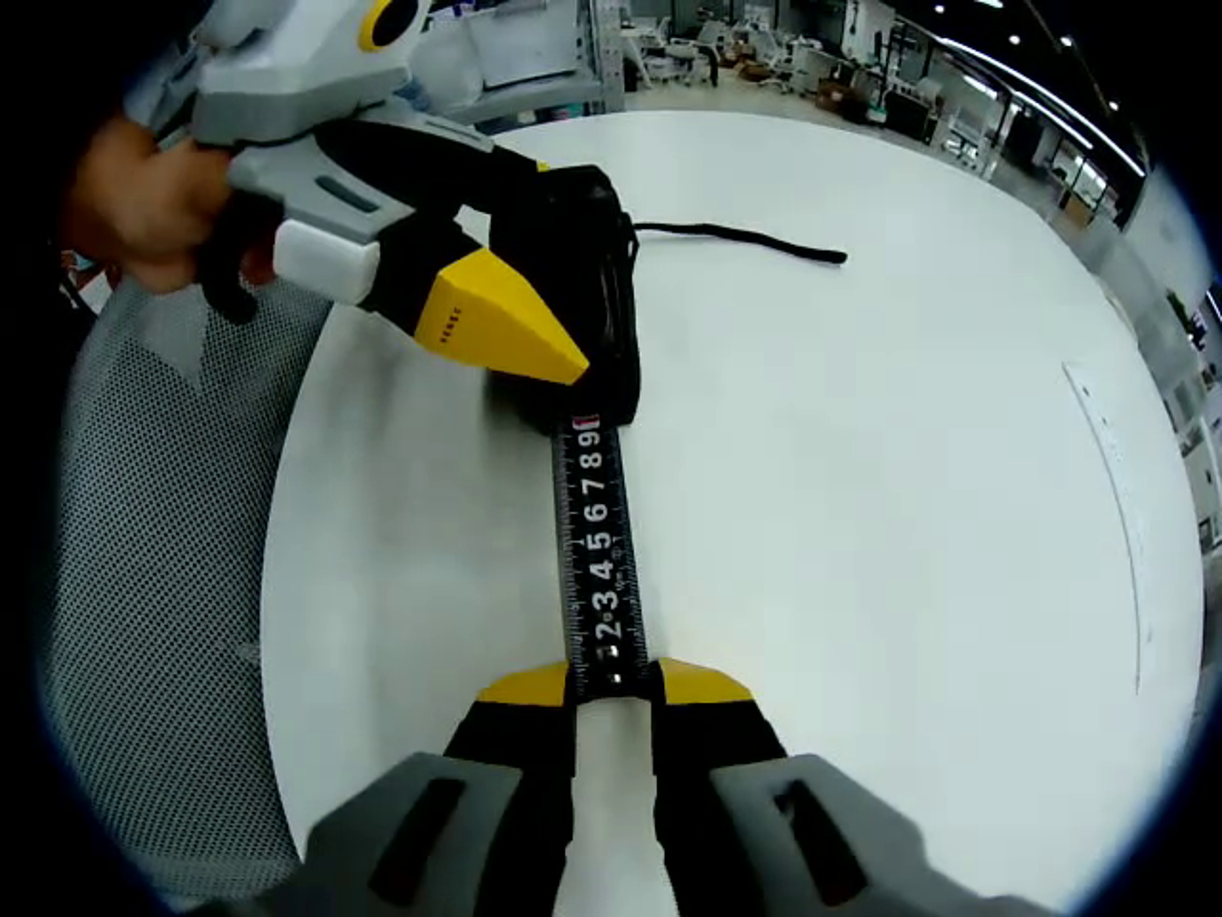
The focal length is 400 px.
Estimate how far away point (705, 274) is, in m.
0.197
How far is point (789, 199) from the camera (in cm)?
23.5
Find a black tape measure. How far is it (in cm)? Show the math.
Pixel: (604, 629)
Edge pixels: (559, 562), (633, 553)
Size in pixels = √((633 − 559)² + (562 − 553)²) = 75 px
Real size ≈ 2.3 cm
Distance = focal length × real size / size in pixels = 400 × 2.3 / 75 = 12.3 cm
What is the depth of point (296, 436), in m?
0.176
